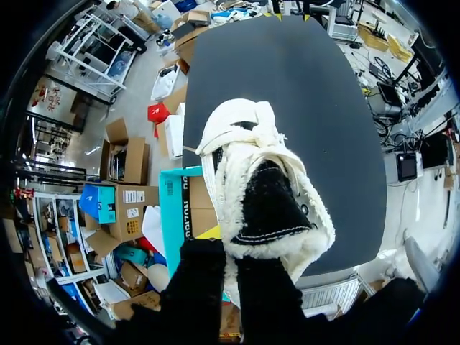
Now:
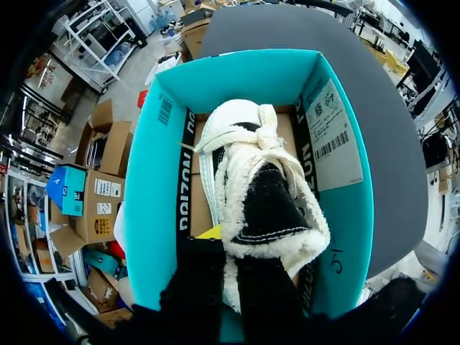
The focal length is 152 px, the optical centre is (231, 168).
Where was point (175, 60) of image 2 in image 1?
[175, 74]
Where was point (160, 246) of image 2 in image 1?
[177, 246]
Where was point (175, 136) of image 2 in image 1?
[177, 196]
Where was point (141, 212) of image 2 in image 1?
[168, 235]
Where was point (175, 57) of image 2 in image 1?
[174, 71]
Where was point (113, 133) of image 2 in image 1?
[131, 148]
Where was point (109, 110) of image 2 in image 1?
[123, 127]
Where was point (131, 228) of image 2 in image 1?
[165, 241]
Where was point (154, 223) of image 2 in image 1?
[174, 237]
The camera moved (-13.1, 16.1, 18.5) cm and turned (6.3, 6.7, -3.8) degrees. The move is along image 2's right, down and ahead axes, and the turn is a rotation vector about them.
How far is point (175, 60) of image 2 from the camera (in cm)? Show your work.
Match in image 1: (175, 74)
Lens distortion: too large to triangulate
Estimated depth: about 114.2 cm
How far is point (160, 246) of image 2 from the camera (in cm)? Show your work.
Match in image 1: (177, 246)
Lens distortion: too large to triangulate
Estimated depth: about 14.9 cm
